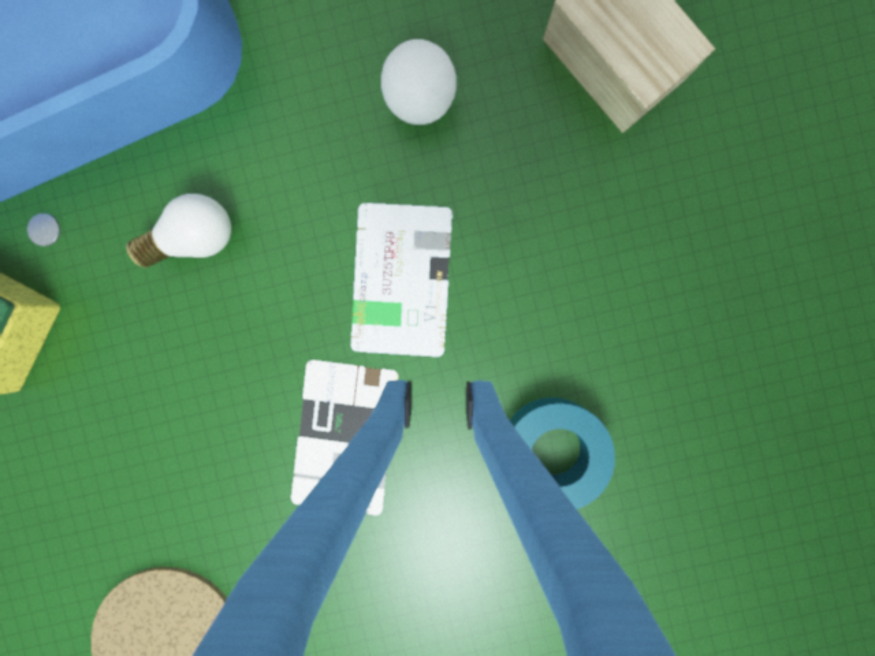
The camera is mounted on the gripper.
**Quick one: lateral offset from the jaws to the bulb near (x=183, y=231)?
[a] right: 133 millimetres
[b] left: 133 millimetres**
[b]

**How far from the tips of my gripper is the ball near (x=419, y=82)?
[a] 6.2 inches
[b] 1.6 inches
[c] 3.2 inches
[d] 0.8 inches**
[a]

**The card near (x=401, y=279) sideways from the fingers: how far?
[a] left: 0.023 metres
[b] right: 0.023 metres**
[a]

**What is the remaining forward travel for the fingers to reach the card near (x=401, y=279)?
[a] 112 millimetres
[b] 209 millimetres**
[a]

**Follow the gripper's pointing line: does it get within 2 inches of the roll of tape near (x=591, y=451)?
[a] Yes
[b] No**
[b]

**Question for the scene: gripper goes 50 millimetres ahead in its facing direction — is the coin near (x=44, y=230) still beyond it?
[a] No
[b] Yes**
[b]

